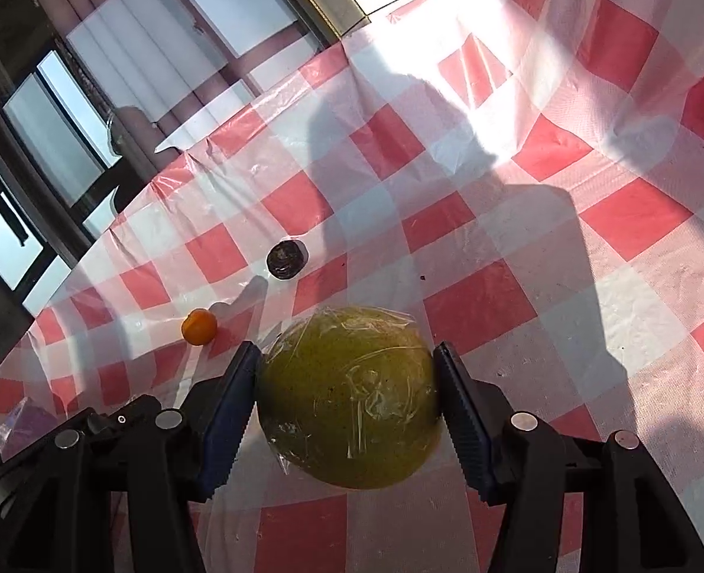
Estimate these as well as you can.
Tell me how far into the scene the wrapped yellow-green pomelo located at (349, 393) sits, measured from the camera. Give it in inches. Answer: Maybe 4.0 in.
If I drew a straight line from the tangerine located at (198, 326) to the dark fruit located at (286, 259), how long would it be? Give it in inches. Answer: approx 4.7 in
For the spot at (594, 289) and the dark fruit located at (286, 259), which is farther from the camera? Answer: The dark fruit located at (286, 259).
